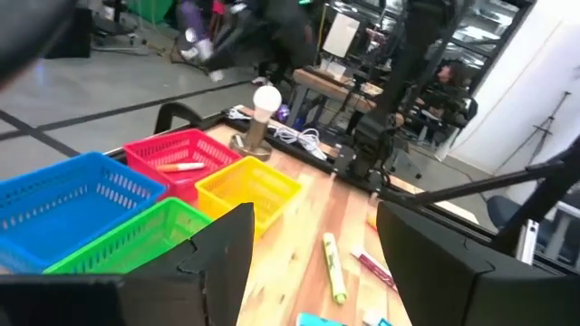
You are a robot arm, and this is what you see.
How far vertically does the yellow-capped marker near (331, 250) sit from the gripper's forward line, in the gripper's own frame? In the eye-in-hand camera, the up/down gap between the gripper's aim and the yellow-capped marker near (331, 250) is 8.6 inches down.
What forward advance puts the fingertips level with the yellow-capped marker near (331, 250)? To be level with the yellow-capped marker near (331, 250), the gripper must still advance 11.0 inches.
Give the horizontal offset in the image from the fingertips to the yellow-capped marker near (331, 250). Taken left-right from the claw, the yellow-capped marker near (331, 250) is located 1.9 inches to the right.
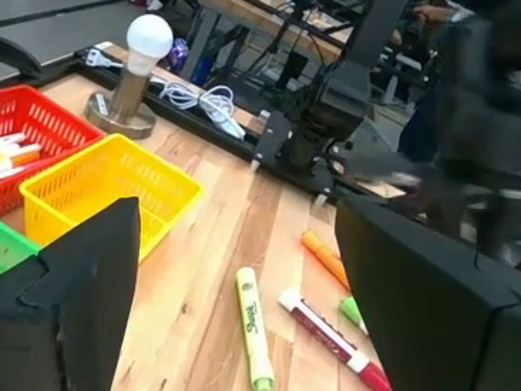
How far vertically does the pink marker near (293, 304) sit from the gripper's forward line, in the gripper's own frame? In the eye-in-hand camera, the up/down gap between the gripper's aim and the pink marker near (293, 304) is 9.6 inches down.
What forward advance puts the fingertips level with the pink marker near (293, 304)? To be level with the pink marker near (293, 304), the gripper must still advance 10.3 inches.
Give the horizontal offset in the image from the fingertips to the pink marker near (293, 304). Taken left-right from the claw, the pink marker near (293, 304) is located 3.1 inches to the right.
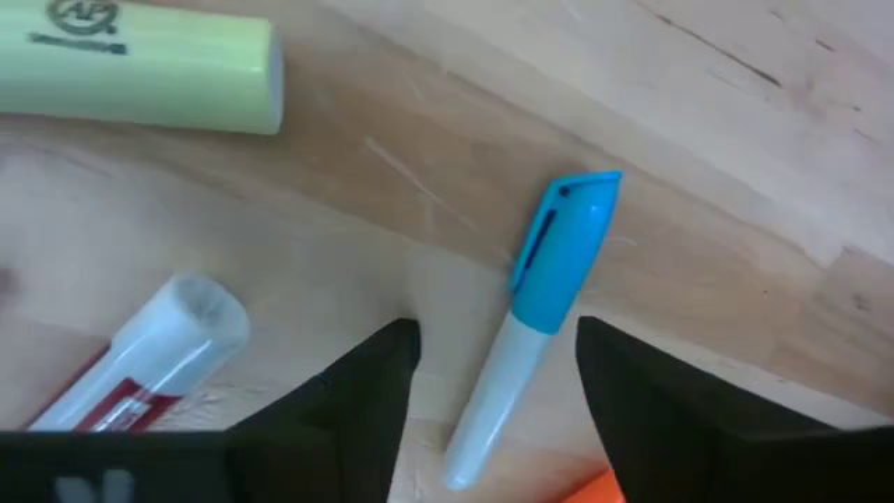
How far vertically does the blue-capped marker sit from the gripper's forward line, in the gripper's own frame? In the eye-in-hand camera, the up/down gap between the gripper's aim and the blue-capped marker is 1.2 inches up.
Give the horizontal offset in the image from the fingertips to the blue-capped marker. Taken left-right from the claw, the blue-capped marker is located 0.6 inches to the right.
